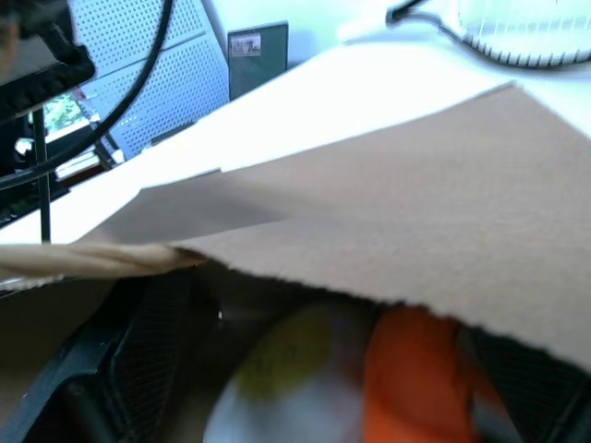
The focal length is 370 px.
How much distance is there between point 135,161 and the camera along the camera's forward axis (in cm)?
53.0

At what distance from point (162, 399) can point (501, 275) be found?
0.073m

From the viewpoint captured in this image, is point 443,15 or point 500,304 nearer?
point 500,304

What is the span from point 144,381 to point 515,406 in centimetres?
7.2

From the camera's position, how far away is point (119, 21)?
3.165 ft

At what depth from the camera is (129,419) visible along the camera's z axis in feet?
0.209

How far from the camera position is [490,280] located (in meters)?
0.074

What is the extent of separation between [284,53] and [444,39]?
17.02 inches

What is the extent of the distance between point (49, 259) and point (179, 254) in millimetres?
23

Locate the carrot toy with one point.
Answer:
[406,378]

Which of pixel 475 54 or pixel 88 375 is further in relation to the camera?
pixel 475 54

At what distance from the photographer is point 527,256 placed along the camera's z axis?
77mm

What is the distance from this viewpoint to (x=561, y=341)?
64 millimetres

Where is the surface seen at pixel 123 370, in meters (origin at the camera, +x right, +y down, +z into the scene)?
(-0.029, 0.026, 0.062)

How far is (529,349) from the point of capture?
0.224ft

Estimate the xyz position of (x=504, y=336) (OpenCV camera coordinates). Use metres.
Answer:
(0.043, 0.023, 0.073)

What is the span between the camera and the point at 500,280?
0.240ft
